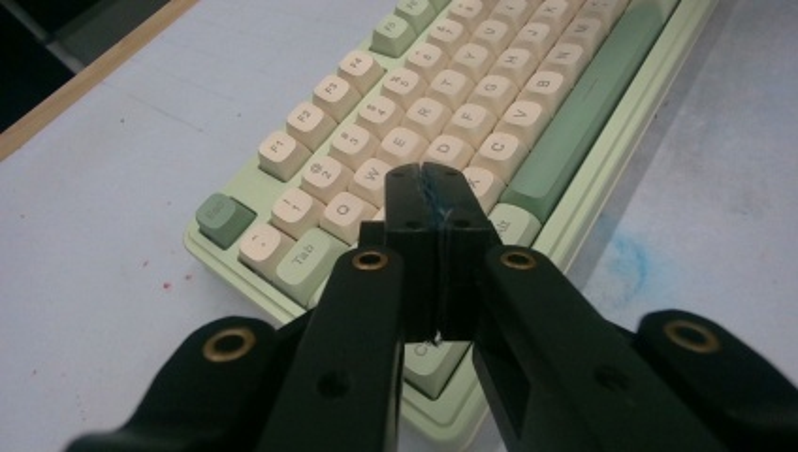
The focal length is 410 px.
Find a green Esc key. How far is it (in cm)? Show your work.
Location: (224, 217)
Edge pixels: (205, 235), (238, 202)
Span in pixels = sqrt((238 - 205)^2 + (235 - 202)^2) = 47 px
Physical span ≈ 1.9 cm
Depth = focal length * physical span / span in pixels = 410 * 1.9 / 47 = 16.6 cm
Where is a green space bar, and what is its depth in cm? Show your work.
Location: (539, 183)
Edge pixels: (570, 94), (607, 117)
Span in pixels = sqrt((607 - 570)^2 + (117 - 94)^2) = 44 px
Physical span ≈ 1.7 cm
Depth = focal length * physical span / span in pixels = 410 * 1.7 / 44 = 15.8 cm
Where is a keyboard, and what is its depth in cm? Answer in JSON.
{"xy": [509, 89], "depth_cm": 17.3}
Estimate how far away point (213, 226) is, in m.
0.163
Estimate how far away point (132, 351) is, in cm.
18.7
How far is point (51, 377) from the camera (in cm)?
19.0
